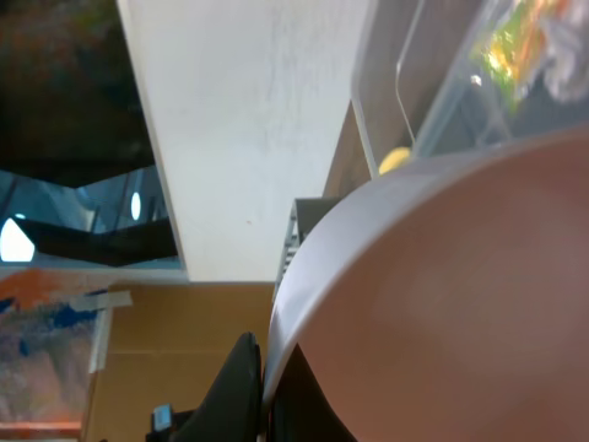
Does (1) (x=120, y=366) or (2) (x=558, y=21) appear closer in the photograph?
(2) (x=558, y=21)

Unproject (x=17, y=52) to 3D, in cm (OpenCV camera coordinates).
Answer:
(-47.7, -29.2, 64.3)

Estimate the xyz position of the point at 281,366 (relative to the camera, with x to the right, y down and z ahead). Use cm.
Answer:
(-0.2, 2.7, 7.3)

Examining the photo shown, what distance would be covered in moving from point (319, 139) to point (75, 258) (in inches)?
33.80

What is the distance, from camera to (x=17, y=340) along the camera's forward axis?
106.5 centimetres

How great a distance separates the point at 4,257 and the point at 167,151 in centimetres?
76.8

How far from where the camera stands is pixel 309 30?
58.6 centimetres

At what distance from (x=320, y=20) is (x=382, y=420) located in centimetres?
56.6

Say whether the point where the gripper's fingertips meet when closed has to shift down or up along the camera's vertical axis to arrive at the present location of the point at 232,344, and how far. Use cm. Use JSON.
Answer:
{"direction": "down", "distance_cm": 32.8}

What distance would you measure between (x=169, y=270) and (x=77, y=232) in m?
0.296

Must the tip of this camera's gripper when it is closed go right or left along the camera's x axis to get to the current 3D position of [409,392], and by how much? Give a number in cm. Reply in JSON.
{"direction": "right", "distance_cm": 4.6}

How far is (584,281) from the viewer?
0.125m

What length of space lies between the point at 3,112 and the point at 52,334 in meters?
0.653

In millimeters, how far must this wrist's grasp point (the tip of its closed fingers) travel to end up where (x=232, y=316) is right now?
1157

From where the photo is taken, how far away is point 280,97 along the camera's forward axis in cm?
68.7

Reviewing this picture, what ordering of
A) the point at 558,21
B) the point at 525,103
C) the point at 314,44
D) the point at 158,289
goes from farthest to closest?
the point at 158,289
the point at 314,44
the point at 525,103
the point at 558,21

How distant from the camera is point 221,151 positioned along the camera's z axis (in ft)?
2.598

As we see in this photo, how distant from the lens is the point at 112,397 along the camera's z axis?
40.39 inches

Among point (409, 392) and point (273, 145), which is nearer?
point (409, 392)

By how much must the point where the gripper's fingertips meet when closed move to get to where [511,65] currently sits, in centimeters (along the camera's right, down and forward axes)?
(13.7, -12.7, 15.2)

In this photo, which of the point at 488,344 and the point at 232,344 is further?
the point at 232,344

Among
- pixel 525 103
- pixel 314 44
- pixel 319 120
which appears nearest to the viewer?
pixel 525 103

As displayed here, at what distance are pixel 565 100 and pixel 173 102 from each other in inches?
24.25

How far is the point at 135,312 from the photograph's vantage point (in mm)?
1157

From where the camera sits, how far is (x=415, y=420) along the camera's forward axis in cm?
13.4

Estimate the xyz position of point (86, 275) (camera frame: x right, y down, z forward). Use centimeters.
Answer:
(-64.6, 17.0, 118.6)

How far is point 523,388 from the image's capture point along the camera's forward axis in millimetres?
139
